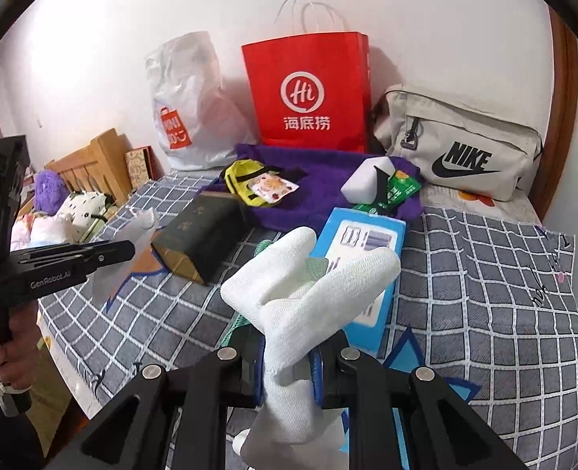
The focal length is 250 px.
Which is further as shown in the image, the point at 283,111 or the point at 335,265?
the point at 283,111

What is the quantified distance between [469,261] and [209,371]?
331mm

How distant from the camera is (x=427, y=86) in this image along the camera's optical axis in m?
0.395

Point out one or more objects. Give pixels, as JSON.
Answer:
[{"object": "pale green cloth", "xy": [315, 268]}, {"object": "white glove", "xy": [307, 292]}]

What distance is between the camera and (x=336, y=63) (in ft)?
1.141

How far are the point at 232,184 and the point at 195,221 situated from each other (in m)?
0.120

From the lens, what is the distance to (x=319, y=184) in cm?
43.2

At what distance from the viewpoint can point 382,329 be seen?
17.6 cm

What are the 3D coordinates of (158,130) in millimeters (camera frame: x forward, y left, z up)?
(519, 331, 269)

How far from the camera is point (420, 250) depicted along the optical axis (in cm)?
29.3

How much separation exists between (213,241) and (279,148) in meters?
0.290

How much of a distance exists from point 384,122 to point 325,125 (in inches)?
4.73

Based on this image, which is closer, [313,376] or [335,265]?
[313,376]

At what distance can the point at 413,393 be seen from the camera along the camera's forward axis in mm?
58

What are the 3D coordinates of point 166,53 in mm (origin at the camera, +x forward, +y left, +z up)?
(337, 237, 357)

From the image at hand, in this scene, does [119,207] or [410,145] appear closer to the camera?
[410,145]

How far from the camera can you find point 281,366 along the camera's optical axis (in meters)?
0.079

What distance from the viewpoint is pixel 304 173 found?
0.462 metres
